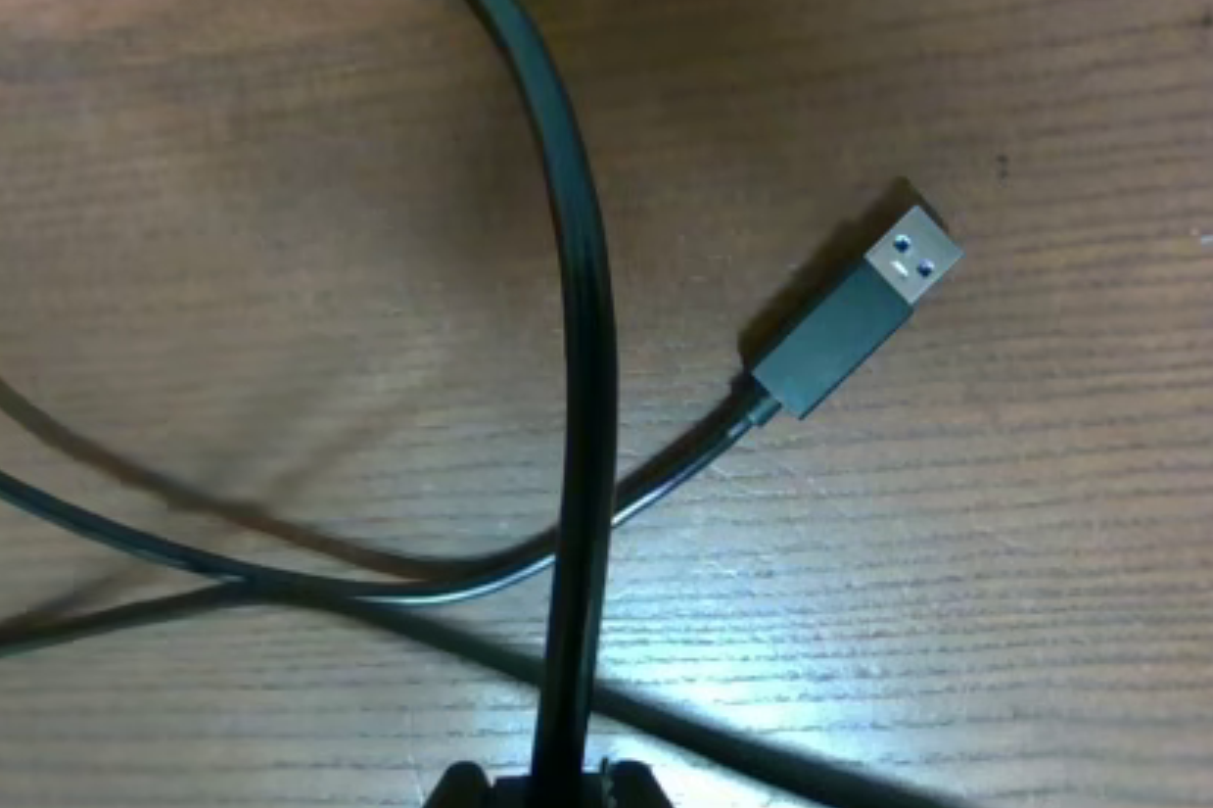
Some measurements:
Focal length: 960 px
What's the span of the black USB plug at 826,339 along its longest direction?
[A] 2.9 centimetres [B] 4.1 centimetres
B
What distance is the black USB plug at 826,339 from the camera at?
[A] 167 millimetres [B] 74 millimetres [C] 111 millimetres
A
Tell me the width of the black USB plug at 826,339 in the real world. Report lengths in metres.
0.013 metres
